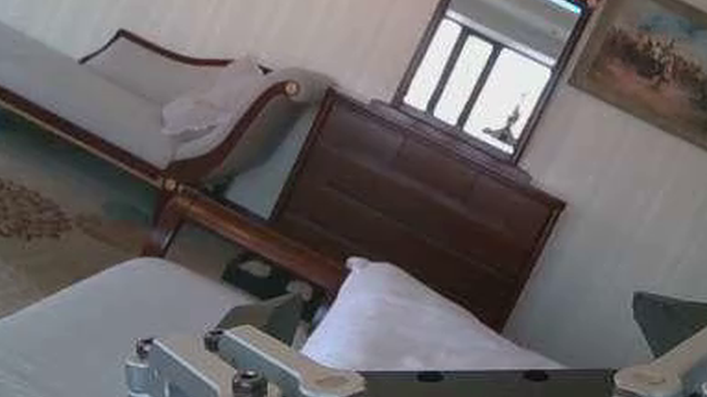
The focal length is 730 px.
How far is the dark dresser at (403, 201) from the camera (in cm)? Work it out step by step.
True size ≈ 113.0 cm
Edges: (301, 152), (532, 263)
Size in the image = √((532 − 301)² + (263 − 152)²) = 256 px
Distance from the camera = focal length × true size ÷ size in the image = 730 × 113.0 ÷ 256 = 322.2 cm
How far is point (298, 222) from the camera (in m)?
3.241
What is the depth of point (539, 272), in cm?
366.1
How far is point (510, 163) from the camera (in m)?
3.625
